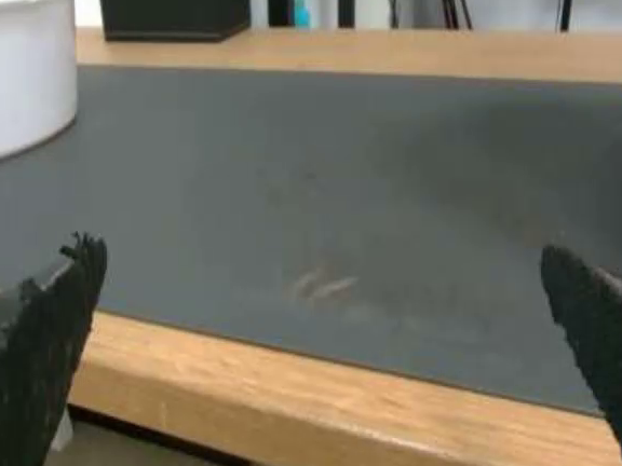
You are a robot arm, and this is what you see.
[request] In this picture, how far from the camera is the spot at (551, 39), in inches? Just the number.
[reply] 27.3
[request] Which is further off, the spot at (494, 299) or the spot at (470, 86)?
[reply] spot at (470, 86)
[request] Along the viewing direction, how far away is the spot at (514, 68), in inches? Just the number.
[reply] 22.7
[request] Work out how far the spot at (24, 191) is from the camera's viewpoint. Answer in inches. Just the number.
[reply] 14.3
[request] From where this photo was taken, how far away is the spot at (475, 162), in inches? Just the number.
[reply] 14.8
[request] Could you estimate how far the spot at (231, 66) is from the camera, in inches? Just the number.
[reply] 24.9
